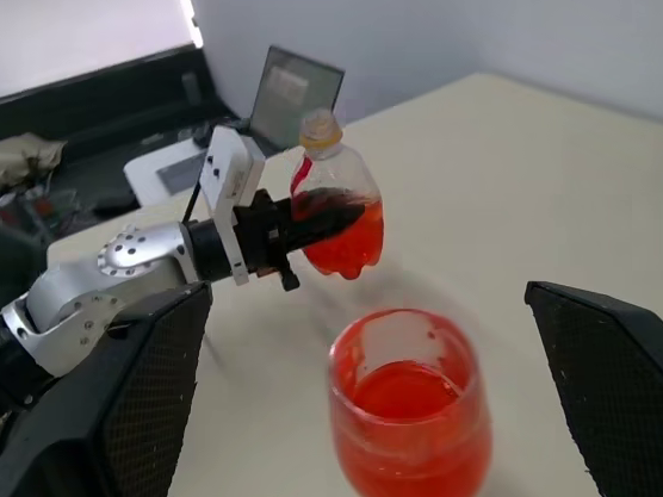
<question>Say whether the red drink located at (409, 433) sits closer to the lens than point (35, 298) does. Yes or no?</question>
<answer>Yes</answer>
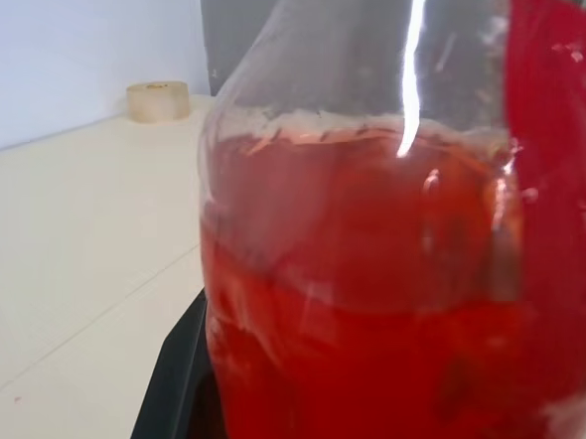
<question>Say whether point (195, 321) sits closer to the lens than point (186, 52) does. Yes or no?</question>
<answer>Yes</answer>
